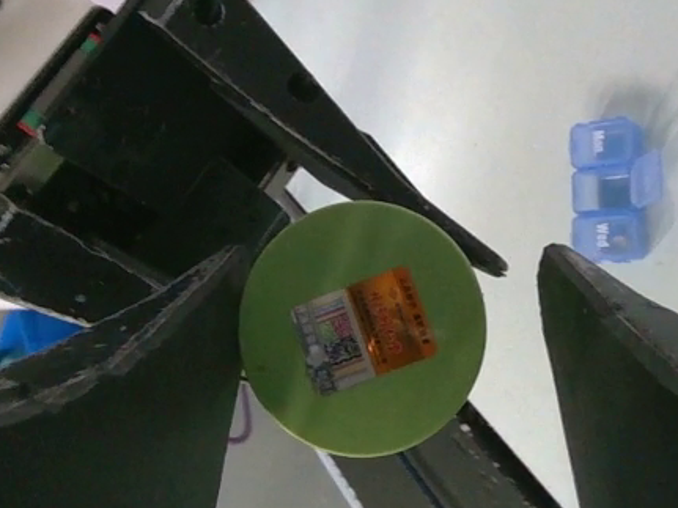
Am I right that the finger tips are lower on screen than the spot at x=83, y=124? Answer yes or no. Yes
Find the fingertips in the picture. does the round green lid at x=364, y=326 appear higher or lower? Lower
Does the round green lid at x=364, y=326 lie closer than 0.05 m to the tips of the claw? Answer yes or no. Yes
